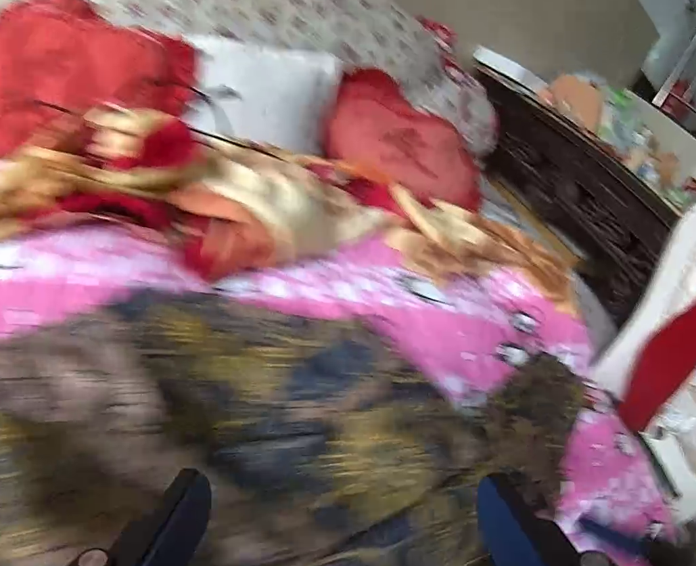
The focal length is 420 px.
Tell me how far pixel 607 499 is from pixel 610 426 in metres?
0.105

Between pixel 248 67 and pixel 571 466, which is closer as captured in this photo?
pixel 571 466

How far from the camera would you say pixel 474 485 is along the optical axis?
23.9 cm

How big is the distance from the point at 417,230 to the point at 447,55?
770 millimetres

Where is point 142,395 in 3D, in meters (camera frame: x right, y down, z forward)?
(-0.099, 0.050, 0.176)

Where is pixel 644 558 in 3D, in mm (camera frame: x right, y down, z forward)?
(195, 162, 169)

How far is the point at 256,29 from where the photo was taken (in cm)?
68.4

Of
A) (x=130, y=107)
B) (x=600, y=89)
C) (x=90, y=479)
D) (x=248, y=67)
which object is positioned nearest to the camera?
(x=90, y=479)

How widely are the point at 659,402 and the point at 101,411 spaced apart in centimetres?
78.1

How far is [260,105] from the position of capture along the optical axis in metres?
0.640

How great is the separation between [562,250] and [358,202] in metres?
0.912

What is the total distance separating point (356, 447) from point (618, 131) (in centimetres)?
150.9

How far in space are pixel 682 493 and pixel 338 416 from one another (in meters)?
0.742

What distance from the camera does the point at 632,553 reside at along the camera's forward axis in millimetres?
177

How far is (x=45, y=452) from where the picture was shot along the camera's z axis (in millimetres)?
147

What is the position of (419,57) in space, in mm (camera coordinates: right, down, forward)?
(169, -556, 892)

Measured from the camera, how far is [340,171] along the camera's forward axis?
484 millimetres

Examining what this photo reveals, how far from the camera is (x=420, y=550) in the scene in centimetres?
20.3

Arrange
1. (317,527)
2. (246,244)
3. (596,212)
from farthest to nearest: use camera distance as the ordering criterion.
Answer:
(596,212) > (246,244) > (317,527)

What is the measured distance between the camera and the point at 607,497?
35.2cm

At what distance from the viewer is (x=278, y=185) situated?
350 mm

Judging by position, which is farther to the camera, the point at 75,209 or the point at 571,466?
the point at 571,466

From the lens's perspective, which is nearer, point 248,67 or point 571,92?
point 248,67
